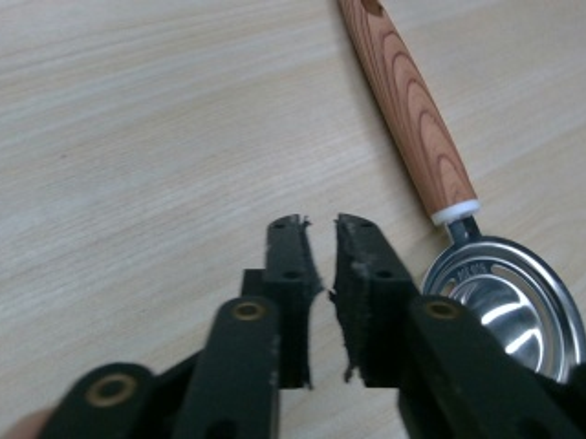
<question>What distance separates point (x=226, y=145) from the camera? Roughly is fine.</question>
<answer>Around 16 centimetres.</answer>
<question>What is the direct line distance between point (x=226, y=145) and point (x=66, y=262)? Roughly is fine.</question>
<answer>~7 centimetres</answer>
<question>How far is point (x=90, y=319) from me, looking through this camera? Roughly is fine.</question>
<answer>Depth: 13 centimetres.</answer>
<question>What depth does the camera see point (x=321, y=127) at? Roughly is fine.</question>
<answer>It's about 17 centimetres away.</answer>
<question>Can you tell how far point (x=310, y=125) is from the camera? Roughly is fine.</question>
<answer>It's 17 centimetres away.</answer>
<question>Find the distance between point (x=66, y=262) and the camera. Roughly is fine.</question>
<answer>14 centimetres from the camera.</answer>
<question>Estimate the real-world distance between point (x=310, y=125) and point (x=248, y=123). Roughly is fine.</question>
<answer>The distance is about 3 centimetres.</answer>
